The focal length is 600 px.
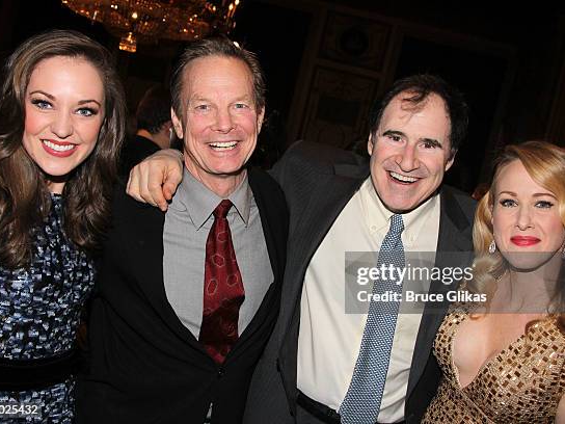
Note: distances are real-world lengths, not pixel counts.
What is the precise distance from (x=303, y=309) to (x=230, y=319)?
1.05 feet

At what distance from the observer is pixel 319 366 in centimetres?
217

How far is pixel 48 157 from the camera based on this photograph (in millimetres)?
1818

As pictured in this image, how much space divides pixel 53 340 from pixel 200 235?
1.87 feet

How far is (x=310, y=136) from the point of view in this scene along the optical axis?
9.06 m

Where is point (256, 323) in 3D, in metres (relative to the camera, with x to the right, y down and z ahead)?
(-0.09, 0.38, 2.06)

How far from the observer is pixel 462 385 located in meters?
2.01

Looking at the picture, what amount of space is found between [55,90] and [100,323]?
813 mm

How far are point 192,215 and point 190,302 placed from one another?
30 cm

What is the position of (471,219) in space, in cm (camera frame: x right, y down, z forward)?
(70, 3, 224)

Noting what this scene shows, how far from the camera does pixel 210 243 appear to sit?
6.71 feet

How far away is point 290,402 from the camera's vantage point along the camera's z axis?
7.09 ft

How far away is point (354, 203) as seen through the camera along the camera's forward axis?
2310 millimetres

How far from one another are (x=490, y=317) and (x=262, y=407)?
88 centimetres

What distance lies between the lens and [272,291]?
214 centimetres

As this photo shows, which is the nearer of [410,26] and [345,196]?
[345,196]

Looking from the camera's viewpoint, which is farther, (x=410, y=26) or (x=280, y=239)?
(x=410, y=26)

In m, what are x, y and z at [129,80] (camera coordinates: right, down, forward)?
(-2.23, -1.91, 8.79)

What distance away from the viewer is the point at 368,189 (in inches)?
91.5

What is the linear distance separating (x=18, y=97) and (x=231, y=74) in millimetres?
699

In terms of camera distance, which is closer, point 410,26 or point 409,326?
point 409,326
